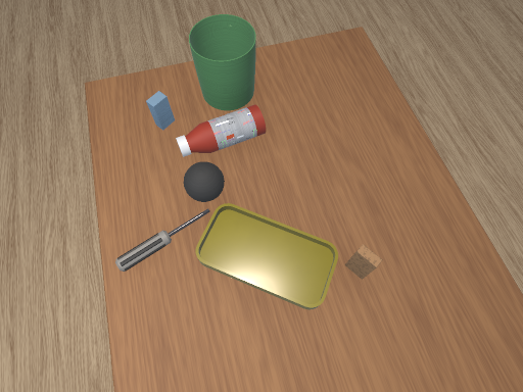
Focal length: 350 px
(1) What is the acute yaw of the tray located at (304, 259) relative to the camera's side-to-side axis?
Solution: about 23°
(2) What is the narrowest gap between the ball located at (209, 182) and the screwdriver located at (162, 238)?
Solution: about 1.0 centimetres
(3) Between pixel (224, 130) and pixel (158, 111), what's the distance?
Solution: about 10.6 centimetres
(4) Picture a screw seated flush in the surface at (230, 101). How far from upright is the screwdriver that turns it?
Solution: about 87°
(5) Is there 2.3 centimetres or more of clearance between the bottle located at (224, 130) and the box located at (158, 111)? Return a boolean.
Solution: true
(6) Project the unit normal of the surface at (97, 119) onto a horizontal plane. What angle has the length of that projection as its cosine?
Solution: about 90°
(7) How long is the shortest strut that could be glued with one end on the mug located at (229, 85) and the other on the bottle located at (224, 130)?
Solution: about 2.6 centimetres
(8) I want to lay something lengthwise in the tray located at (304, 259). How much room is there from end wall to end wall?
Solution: about 17.0 centimetres
